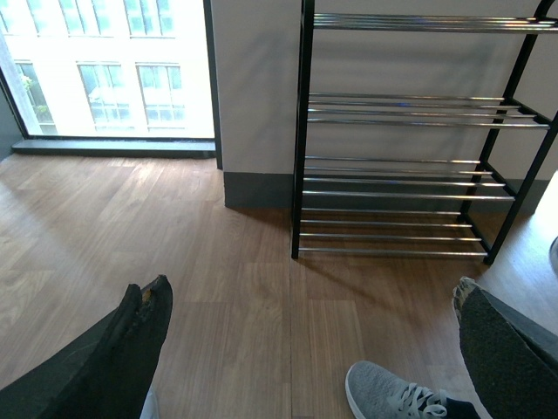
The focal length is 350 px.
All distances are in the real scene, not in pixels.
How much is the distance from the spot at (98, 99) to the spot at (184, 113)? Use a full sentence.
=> distance from the spot at (98, 99) to the spot at (184, 113) is roughly 36.0 cm
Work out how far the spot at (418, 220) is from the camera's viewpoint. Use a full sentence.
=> From where the picture was taken, the spot at (418, 220) is about 97.2 cm away.
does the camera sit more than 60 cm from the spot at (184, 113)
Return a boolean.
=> true
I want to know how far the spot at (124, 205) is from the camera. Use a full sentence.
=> In camera coordinates, the spot at (124, 205) has a depth of 104.1 cm.
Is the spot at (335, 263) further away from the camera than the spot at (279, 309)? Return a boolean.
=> true
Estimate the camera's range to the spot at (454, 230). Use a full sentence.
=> From the viewpoint of this photo, the spot at (454, 230) is 93.5 cm away.
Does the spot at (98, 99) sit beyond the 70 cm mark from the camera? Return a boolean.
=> true
